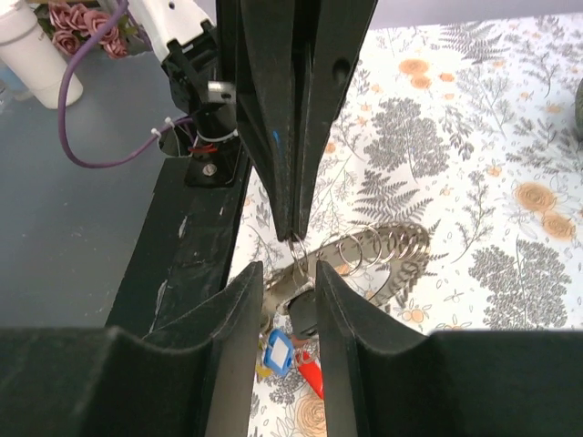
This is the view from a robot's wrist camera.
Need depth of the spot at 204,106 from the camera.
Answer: 44.5 centimeters.
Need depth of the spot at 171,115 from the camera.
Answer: 57.6 centimeters.
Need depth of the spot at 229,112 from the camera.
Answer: 47.7 centimeters.
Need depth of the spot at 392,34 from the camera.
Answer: 61.5 centimeters.
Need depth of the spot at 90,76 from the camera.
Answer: 67.9 centimeters.
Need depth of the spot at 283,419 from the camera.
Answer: 30.8 centimeters.
